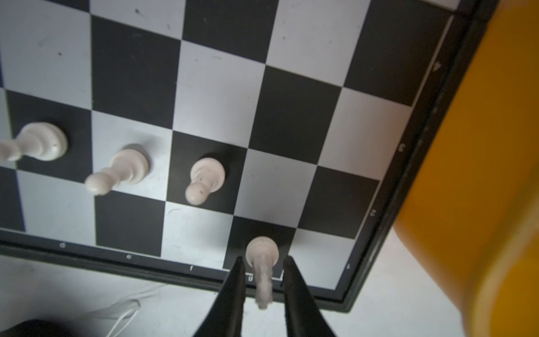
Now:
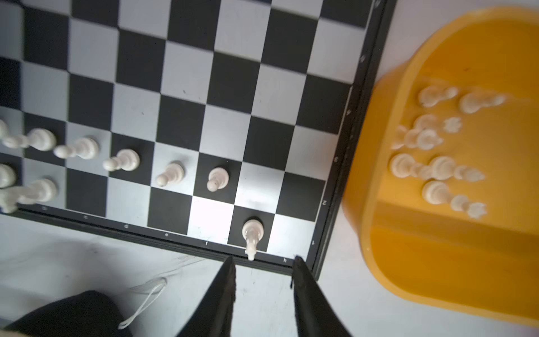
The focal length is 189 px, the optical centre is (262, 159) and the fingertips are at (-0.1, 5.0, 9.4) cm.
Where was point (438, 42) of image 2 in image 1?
out of view
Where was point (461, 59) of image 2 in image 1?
out of view
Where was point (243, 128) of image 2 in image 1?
[250, 89]
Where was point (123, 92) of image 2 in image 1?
[13, 7]
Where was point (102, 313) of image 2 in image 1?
out of view
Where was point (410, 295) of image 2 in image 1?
out of view
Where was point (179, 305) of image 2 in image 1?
[159, 330]
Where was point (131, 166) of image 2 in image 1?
[49, 154]
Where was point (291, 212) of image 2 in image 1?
[321, 227]
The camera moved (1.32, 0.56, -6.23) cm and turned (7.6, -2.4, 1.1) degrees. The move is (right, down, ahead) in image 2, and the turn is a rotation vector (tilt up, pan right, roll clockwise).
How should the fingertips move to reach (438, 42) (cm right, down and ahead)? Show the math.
Same point in image 1: out of view, so can't triangulate
Depth by eye ~ 9.7 cm
Right of the camera ~ 9.1 cm
Down from the camera ~ -5.6 cm
Offset = (right, down, depth) - fingertips = (9.1, -5.6, 9.7) - (-0.1, 5.0, 9.4) = (9.2, -10.6, 0.3) cm
If I closed now, would that point be between the fingertips? no
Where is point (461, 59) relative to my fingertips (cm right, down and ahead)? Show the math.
Same point in image 1: out of view, so can't triangulate
Depth by eye ~ 13.4 cm
Right of the camera ~ 14.2 cm
Down from the camera ~ -6.6 cm
Offset = (right, down, depth) - fingertips = (14.2, -6.6, 13.4) - (-0.1, 5.0, 9.4) = (14.3, -11.6, 4.0) cm
If I closed now, would that point be between the fingertips? no
